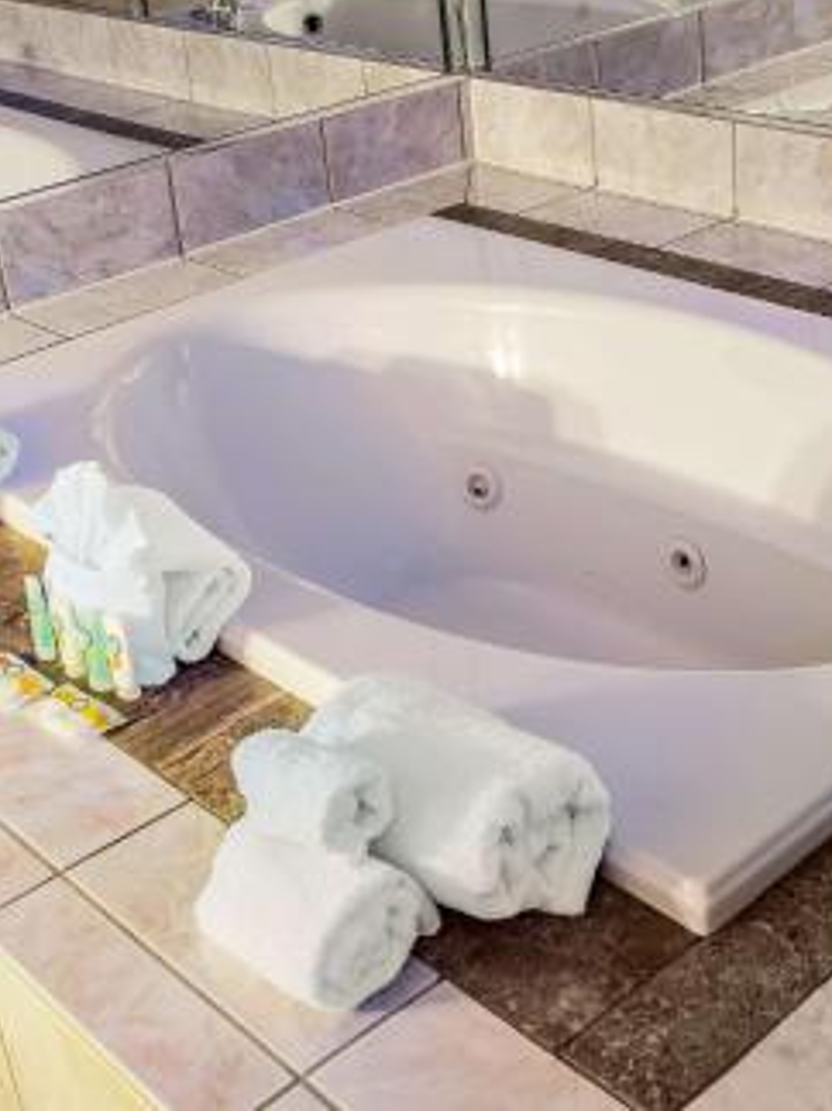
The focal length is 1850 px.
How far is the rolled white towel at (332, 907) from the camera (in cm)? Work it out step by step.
Opposite edges: (211, 862), (407, 960)
Real size: about 15.7 cm
Size in pixels = sqrt((407 - 211)^2 + (960 - 862)^2) = 219 px
Distance from the camera = focal length * real size / size in pixels = 1850 * 15.7 / 219 = 132.6 cm
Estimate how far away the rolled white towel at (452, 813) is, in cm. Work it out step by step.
Opposite edges: (302, 728), (601, 864)
Real size: about 24.3 cm
Size in pixels = sqrt((601 - 302)^2 + (864 - 728)^2) = 328 px
Distance from the camera = focal length * real size / size in pixels = 1850 * 24.3 / 328 = 137.1 cm
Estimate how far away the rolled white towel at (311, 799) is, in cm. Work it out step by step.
Opposite edges: (230, 768), (392, 810)
Real size: about 12.3 cm
Size in pixels = sqrt((392 - 230)^2 + (810 - 768)^2) = 167 px
Distance from the camera = focal length * real size / size in pixels = 1850 * 12.3 / 167 = 136.3 cm
